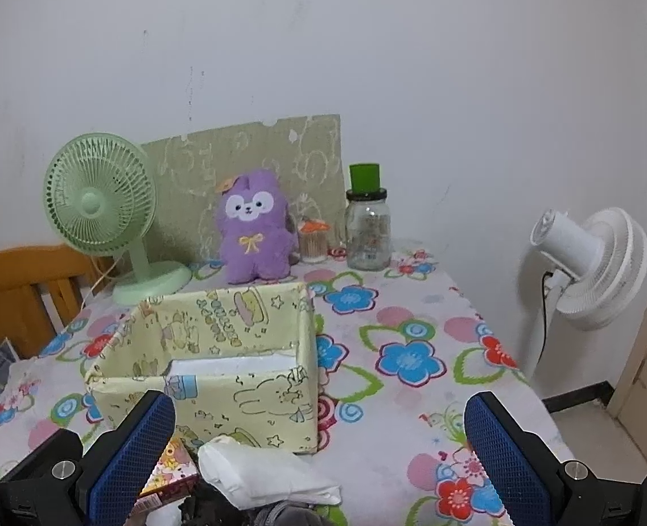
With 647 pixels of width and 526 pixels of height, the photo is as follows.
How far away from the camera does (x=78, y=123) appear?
2.015 ft

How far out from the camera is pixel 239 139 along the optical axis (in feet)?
2.195

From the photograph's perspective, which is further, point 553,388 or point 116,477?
point 553,388

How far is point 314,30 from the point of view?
59.1 centimetres

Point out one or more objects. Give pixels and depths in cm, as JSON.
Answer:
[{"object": "yellow cartoon-print storage box", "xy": [214, 389], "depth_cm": 23.5}, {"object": "white cloth", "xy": [265, 477], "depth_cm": 19.0}, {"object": "white floor fan", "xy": [586, 269], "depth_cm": 58.4}, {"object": "purple plush", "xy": [256, 235], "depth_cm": 61.1}]

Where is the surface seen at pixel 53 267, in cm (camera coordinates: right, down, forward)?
(-68.5, -0.6, 70.0)

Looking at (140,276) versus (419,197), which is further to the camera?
(419,197)

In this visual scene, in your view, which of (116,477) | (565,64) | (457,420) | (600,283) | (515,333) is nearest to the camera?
(116,477)

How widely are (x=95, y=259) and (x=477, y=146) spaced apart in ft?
2.931

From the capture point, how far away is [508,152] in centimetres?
69.1

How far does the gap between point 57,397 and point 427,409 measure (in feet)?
1.523

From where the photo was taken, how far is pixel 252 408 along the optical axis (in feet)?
0.803

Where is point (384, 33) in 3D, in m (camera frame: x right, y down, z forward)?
(0.123, -0.469, 0.596)

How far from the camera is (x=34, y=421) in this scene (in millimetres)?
298

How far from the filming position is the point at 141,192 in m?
0.500

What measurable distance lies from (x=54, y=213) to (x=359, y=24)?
2.203 ft

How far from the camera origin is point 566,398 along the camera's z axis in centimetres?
102.3

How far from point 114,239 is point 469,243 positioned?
735 millimetres
